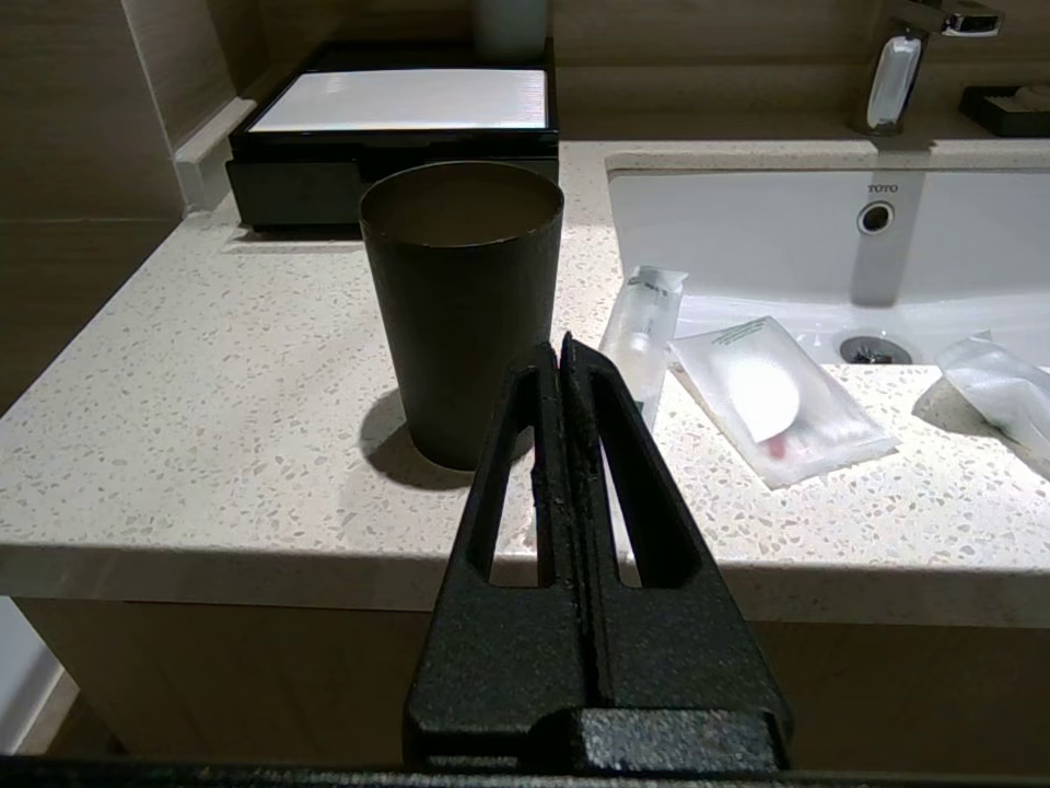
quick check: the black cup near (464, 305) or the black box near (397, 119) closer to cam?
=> The black cup, it seems.
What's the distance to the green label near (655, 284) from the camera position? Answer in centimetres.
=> 43.1 cm.
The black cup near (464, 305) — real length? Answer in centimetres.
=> It measures roughly 13.0 cm.
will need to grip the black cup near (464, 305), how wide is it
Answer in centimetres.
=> Best guess: 6.9 cm.
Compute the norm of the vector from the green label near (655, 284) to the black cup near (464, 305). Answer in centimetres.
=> My estimate is 20.2 cm.
